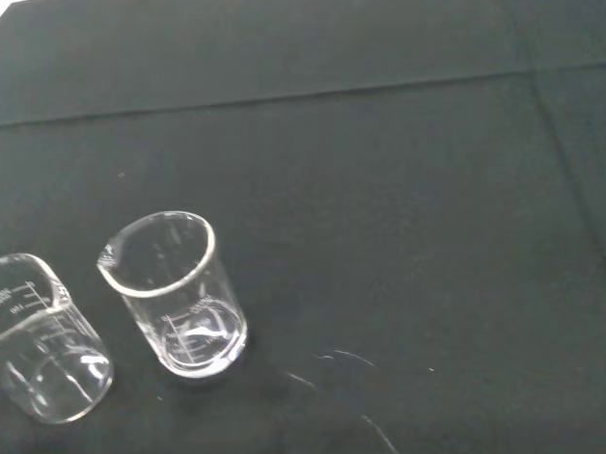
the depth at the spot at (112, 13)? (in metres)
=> 0.803
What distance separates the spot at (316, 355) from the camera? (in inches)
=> 15.5
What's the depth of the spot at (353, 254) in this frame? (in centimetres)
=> 44.8
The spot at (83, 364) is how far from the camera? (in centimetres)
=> 41.6
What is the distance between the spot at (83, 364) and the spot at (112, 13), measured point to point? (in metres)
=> 0.556
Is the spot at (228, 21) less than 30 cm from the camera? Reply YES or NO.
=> NO
